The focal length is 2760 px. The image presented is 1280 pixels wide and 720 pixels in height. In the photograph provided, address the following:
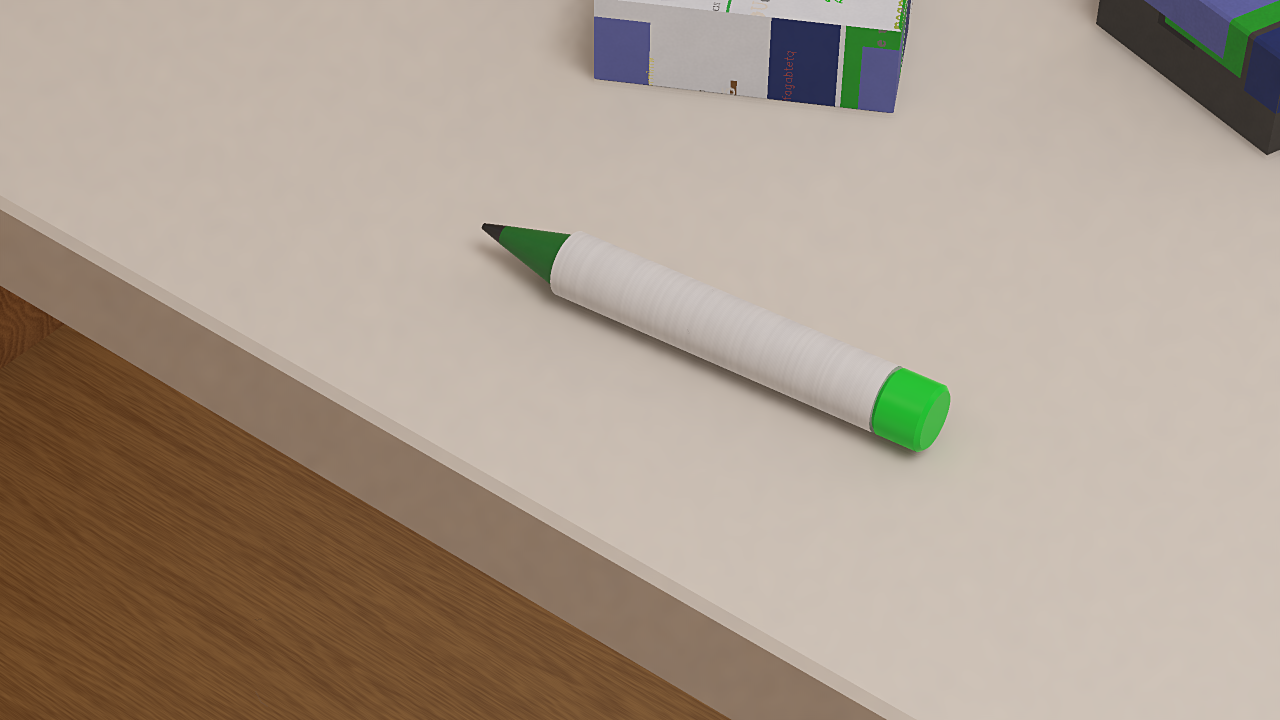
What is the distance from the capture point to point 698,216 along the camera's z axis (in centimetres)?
63.4

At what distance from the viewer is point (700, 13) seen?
25.73 inches

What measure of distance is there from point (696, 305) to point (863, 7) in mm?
104

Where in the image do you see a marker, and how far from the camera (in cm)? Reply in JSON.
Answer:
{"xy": [735, 334], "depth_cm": 58.4}

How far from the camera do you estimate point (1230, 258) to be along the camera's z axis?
625 mm

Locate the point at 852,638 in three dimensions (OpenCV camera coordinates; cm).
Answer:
(4.1, 5.4, 53.8)

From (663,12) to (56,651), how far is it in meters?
0.86

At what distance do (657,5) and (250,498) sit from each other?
2.956 ft

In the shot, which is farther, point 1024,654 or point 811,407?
point 811,407

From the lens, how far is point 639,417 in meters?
0.58

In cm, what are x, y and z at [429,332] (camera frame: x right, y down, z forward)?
(-4.6, -0.6, 60.3)

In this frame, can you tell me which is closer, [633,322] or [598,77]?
[633,322]

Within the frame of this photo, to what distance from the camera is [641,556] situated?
554mm

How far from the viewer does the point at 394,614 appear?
4.761ft

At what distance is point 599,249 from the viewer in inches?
23.67

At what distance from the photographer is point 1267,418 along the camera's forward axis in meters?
0.59

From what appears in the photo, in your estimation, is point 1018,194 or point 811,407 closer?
point 811,407

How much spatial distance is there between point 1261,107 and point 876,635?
0.19 metres
